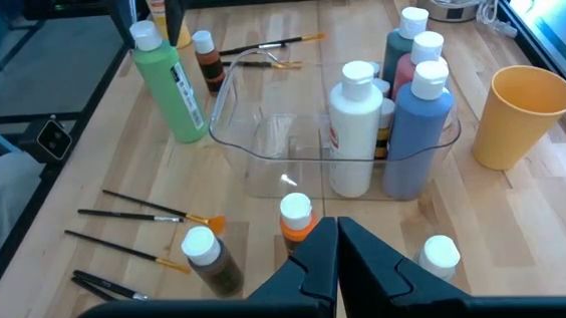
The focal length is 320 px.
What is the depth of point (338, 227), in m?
0.097
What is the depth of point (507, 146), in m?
0.373
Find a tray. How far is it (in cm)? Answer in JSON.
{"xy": [243, 150], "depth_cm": 33.9}
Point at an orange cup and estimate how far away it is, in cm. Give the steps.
Pixel: (522, 113)
Opposite edges: (488, 88), (539, 138)
Size in pixels = √((539 - 488)² + (138 - 88)²) = 71 px
Actual size ≈ 7.9 cm
Distance from the camera = focal length × actual size / size in pixels = 320 × 7.9 / 71 = 35.6 cm
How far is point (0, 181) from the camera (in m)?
0.487
